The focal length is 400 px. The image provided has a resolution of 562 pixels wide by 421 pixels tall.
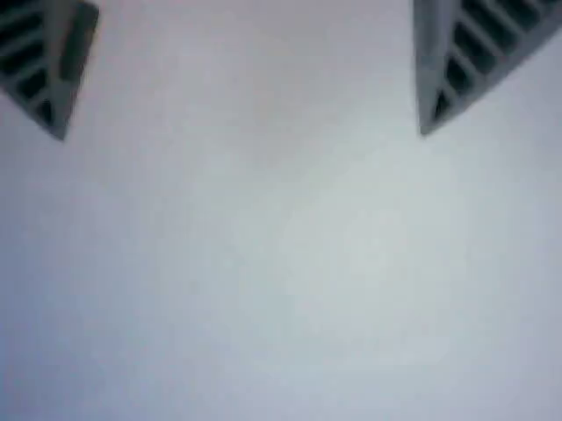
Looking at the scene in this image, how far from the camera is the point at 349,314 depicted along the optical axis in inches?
6.29

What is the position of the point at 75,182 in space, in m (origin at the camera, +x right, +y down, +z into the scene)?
(-0.085, -0.010, 0.173)

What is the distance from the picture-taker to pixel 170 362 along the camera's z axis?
153mm

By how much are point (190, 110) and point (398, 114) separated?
3.78 inches

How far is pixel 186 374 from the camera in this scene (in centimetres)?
15.2

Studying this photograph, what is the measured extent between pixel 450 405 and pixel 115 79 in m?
0.20

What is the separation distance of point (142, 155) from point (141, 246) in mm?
41

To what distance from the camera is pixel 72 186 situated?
0.17 metres

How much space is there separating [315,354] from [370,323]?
0.082 ft

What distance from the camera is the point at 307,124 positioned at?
0.602ft

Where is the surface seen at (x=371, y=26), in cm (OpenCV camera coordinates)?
(5.0, -8.9, 20.0)

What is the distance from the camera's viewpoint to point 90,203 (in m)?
0.17

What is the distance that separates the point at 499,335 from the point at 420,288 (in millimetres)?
35

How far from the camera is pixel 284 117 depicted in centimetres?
18.4

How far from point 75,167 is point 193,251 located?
0.212 ft

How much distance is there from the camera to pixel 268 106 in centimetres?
18.6

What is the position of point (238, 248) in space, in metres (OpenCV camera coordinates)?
(-0.014, 0.018, 0.166)

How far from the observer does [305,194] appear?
17.4 centimetres
